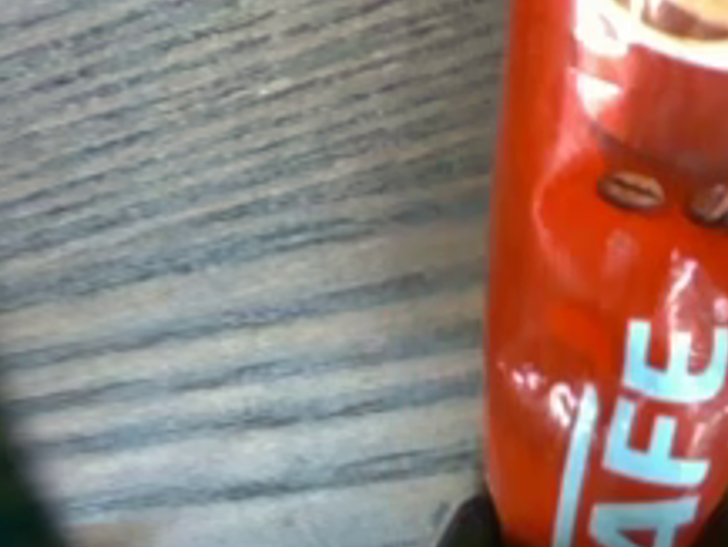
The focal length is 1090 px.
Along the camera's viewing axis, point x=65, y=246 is 9.7 centimetres out.
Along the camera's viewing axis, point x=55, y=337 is 10.2 centimetres out.
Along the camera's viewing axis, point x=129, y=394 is 10.3 centimetres out.
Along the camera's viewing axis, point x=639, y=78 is 5.9 centimetres out.
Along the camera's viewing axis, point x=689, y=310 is 6.4 centimetres out.
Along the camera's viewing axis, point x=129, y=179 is 9.2 centimetres out.
